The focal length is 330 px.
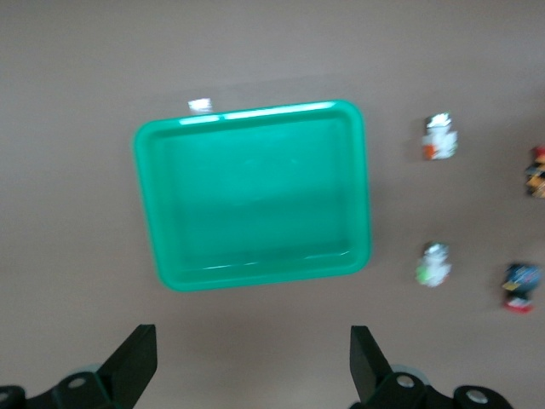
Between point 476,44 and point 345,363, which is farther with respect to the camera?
point 345,363

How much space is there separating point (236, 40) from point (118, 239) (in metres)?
0.359

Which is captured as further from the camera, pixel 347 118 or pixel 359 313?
pixel 359 313

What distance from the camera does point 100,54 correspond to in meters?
0.477

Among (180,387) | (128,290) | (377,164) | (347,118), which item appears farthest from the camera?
(180,387)

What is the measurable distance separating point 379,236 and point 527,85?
314 mm

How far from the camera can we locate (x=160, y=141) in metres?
0.496

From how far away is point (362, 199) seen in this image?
1.619 feet

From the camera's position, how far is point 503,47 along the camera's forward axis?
0.480 m

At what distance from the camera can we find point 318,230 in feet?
1.749

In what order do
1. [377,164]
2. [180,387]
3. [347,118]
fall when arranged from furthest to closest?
[180,387], [377,164], [347,118]

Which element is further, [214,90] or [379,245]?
[379,245]

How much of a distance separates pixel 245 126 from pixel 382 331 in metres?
0.416

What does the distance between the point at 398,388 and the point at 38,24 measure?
2.015ft

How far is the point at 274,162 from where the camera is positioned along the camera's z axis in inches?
20.07

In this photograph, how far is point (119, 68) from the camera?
1.578 ft

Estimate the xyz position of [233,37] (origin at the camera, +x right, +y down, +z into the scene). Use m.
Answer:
(-0.060, -0.246, 0.474)

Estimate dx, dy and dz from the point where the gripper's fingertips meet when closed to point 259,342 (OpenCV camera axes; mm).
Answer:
(-17, 171, 411)

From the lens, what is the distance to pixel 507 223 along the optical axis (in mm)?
535

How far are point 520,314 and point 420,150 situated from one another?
0.347m

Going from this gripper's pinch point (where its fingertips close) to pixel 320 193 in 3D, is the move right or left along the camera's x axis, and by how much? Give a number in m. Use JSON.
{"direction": "right", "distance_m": 0.082}

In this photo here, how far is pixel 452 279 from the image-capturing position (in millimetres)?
555

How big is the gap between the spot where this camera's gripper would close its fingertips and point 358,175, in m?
0.367

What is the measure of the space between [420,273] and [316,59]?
1.235 feet

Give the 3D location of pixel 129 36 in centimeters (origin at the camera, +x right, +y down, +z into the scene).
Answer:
(-21.0, -24.8, 47.2)

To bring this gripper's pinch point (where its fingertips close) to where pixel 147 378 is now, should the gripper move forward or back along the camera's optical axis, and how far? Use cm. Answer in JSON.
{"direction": "back", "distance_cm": 2.6}

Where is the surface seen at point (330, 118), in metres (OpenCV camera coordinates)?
(0.083, -0.134, 0.492)
